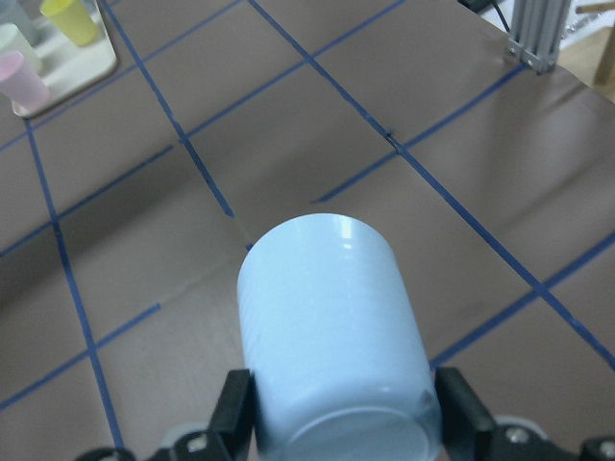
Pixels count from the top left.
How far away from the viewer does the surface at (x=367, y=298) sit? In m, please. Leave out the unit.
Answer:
0.159
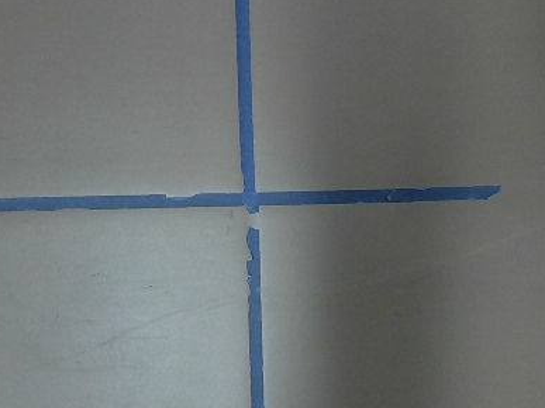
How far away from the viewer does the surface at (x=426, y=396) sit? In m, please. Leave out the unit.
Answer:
0.498
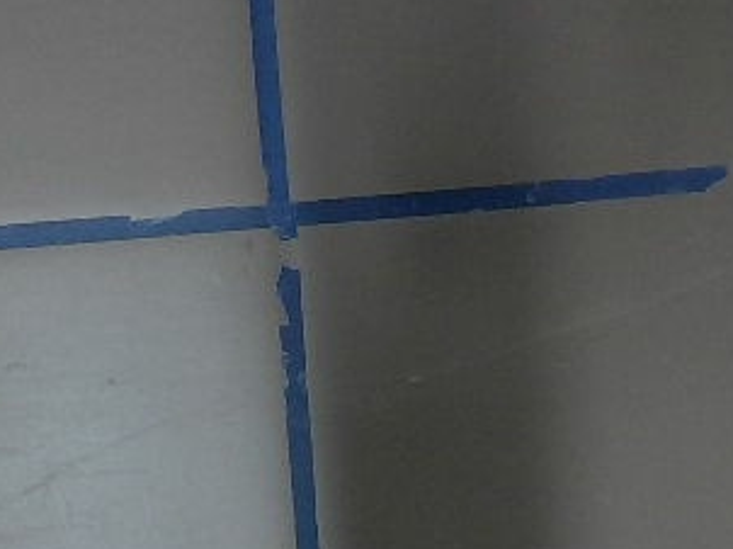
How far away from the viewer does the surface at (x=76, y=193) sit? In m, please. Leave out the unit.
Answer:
0.465
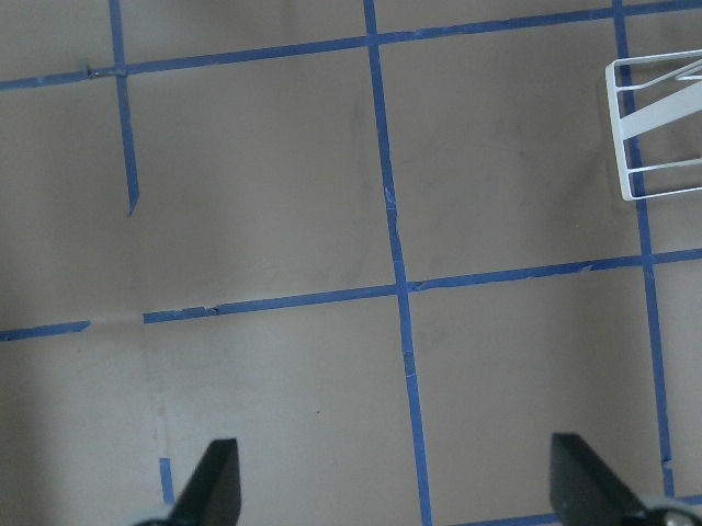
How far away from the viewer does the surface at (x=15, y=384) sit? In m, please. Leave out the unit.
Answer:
0.493
